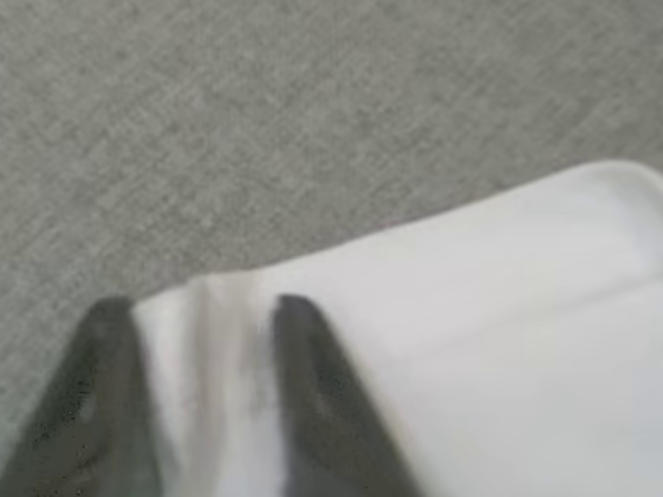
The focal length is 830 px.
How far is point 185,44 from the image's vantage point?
0.403 feet

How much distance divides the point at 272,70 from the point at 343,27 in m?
0.013

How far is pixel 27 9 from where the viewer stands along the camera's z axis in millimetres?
124

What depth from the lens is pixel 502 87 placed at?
0.410 ft

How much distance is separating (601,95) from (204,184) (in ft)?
0.193

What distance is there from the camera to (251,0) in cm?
12.7

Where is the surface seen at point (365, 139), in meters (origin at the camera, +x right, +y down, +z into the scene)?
(0.004, -0.015, 0.119)

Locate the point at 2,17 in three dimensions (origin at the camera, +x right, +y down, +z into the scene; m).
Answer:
(-0.051, -0.036, 0.123)

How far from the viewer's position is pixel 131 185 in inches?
4.42

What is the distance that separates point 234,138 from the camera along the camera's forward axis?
0.384 feet

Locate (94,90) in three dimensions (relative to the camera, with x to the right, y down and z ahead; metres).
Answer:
(-0.035, -0.023, 0.118)

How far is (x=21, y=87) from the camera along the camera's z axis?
0.386 feet

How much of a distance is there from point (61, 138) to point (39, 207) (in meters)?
0.011

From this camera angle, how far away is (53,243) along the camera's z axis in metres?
0.108

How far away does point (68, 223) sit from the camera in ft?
0.358
